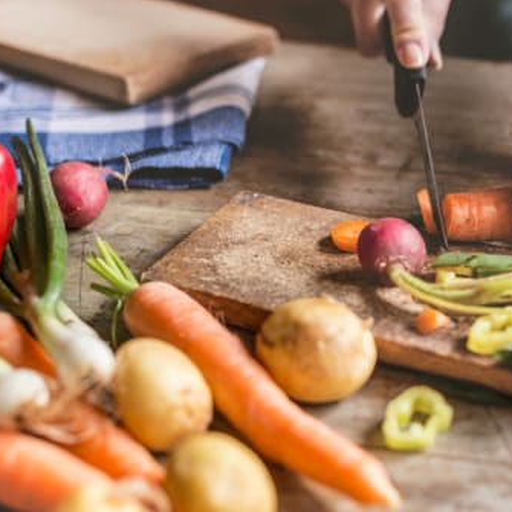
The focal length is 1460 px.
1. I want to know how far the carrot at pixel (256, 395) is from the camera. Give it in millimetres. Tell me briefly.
The camera is 670 mm from the carrot at pixel (256, 395).
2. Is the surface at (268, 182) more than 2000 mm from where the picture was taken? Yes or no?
No.
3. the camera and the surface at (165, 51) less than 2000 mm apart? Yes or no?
Yes.
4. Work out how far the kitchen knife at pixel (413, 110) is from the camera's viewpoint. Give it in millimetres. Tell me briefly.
About 825 mm.
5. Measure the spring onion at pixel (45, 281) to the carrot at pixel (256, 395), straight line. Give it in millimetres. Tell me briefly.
I get 121 mm.
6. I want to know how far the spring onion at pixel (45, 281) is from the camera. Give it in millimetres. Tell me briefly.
702 mm.
